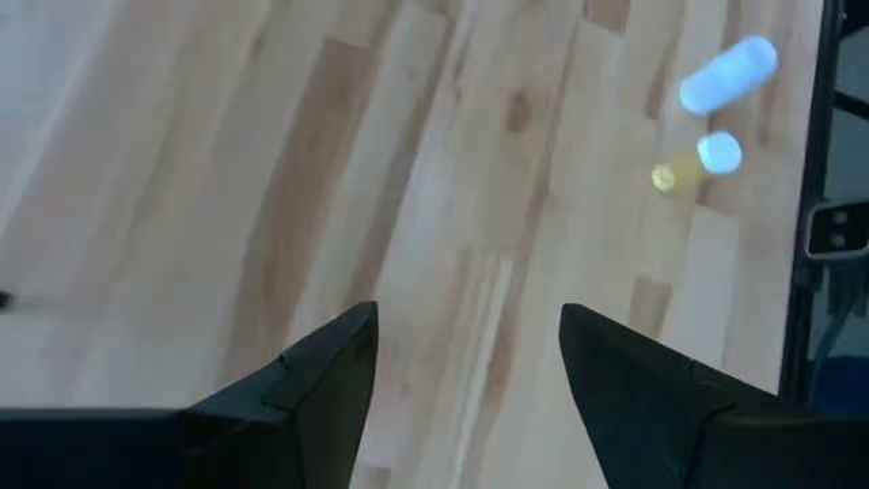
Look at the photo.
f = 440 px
[request] Say the depth of the white cap at x=720, y=150. (in cm)
[reply] 28.6 centimetres.
[request] Say the depth of the white bottle at x=743, y=68. (in cm)
[reply] 31.1 centimetres.
[request] Can you estimate how wide the white bottle at x=743, y=68 actually is? (in cm)
[reply] 3.4 centimetres.
[request] For a 6.6 centimetres opening, is the white cap at x=720, y=150 narrow enough?
[reply] Yes.
